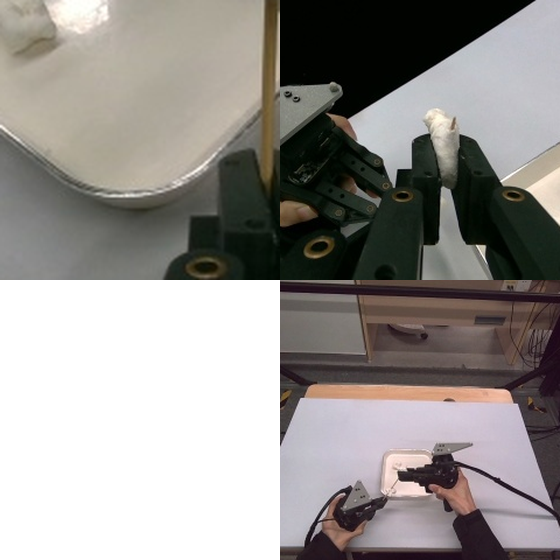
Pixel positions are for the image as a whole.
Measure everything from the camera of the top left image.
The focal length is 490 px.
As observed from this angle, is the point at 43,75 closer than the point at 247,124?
No

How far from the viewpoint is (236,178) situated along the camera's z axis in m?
0.094

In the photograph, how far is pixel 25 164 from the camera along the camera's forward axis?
0.536 feet

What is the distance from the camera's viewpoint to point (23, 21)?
0.185 metres

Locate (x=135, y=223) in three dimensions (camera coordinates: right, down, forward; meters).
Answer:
(-0.001, 0.025, 0.145)

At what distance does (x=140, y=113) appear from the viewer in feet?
0.557

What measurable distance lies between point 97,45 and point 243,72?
5.7 cm

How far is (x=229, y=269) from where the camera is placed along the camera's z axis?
0.068 m

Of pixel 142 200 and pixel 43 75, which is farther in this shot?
pixel 43 75

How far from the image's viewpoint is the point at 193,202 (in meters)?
0.147

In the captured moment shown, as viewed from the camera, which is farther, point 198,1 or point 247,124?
point 198,1

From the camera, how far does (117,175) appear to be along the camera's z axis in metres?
0.154

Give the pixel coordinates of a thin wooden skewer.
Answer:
[269,61]

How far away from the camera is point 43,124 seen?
171 millimetres

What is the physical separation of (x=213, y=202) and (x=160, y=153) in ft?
0.081

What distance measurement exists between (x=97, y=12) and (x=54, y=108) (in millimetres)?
53

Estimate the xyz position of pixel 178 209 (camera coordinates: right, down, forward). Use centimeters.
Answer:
(1.2, 2.1, 14.6)

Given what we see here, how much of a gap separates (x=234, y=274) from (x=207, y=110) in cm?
10.4
